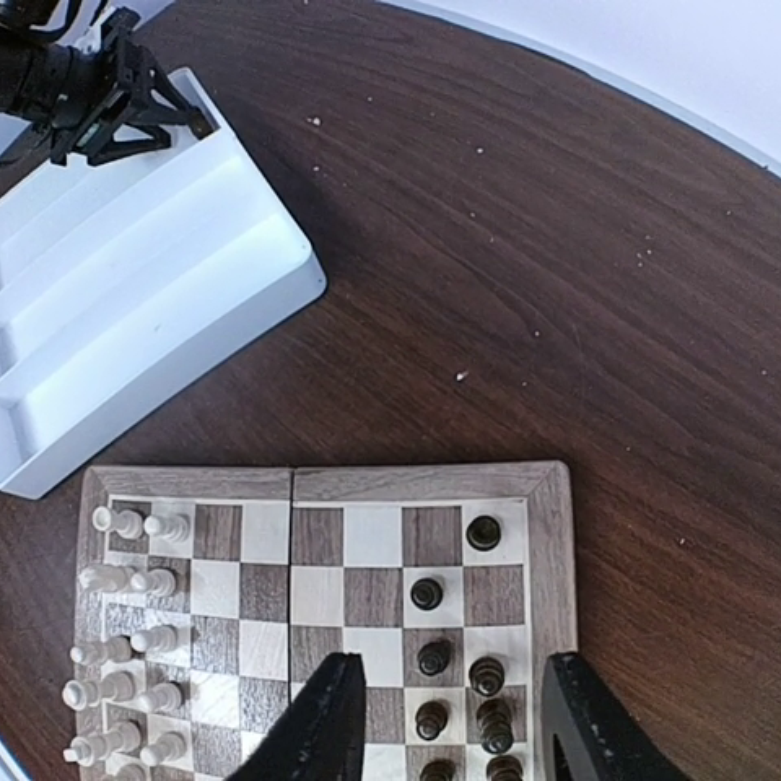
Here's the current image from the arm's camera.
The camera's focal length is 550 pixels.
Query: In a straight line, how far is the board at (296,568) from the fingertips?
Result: Approximately 0.192 m.
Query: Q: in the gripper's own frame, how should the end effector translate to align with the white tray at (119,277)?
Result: Left: 0.249 m, then up: 0.017 m.
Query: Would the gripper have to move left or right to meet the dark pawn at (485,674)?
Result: Right.
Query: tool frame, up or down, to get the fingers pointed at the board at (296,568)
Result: Down.
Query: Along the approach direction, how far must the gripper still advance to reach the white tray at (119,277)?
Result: Approximately 0.304 m.
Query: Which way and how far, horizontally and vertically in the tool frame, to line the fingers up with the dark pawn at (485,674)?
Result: Right: 0.018 m, then down: 0.132 m.
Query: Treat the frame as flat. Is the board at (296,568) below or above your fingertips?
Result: Above.
